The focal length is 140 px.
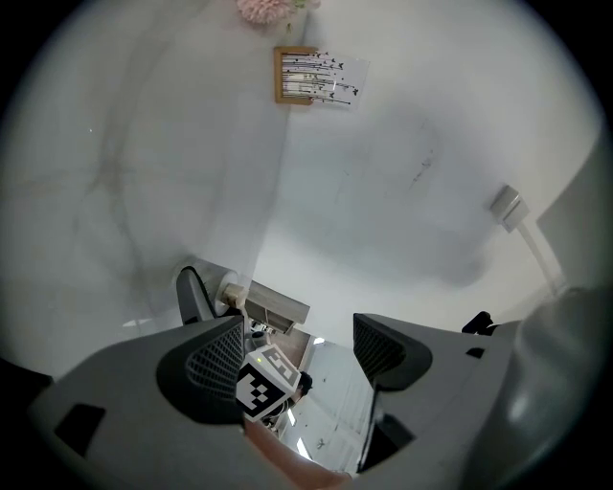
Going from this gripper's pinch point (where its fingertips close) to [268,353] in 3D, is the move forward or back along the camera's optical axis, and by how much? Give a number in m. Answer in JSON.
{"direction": "forward", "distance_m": 0.046}

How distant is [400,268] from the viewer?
17.36 inches

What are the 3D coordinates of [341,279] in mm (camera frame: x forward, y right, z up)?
(598, 153, -149)

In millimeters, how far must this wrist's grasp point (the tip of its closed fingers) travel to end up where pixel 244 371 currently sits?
111

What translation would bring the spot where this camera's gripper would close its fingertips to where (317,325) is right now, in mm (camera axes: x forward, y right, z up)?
(1080, 98, -669)

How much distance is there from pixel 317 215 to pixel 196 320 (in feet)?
1.225

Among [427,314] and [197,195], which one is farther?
[427,314]

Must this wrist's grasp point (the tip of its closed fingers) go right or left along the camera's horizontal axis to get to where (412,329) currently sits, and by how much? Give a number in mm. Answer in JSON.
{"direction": "right", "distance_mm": 42}

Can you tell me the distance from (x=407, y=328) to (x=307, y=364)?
5.496 meters

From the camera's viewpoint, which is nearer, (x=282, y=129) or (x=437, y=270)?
(x=282, y=129)

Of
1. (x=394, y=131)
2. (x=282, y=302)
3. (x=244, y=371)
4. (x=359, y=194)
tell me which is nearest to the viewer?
(x=244, y=371)

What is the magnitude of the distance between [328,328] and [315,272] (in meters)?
0.834

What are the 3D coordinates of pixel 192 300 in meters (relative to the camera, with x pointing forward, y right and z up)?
(0.127, -0.121, -0.060)

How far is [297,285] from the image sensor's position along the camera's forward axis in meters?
0.769

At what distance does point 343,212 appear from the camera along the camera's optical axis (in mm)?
383

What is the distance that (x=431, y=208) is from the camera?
0.280 m

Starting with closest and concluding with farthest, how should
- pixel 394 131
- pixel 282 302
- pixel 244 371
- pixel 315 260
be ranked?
pixel 244 371, pixel 394 131, pixel 315 260, pixel 282 302

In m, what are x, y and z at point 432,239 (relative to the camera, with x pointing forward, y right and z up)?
(0.331, 0.357, 0.015)

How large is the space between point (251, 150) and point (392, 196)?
31.5 cm

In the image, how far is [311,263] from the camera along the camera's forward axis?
1.935 feet

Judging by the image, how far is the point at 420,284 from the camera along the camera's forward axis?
45.8 cm

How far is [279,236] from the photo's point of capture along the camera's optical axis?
54.4cm

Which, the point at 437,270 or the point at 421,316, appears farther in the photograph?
the point at 421,316

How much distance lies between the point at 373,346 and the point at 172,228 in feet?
0.728

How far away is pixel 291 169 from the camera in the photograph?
0.345 metres

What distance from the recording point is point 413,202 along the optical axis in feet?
0.957

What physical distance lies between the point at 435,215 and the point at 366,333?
1.250ft
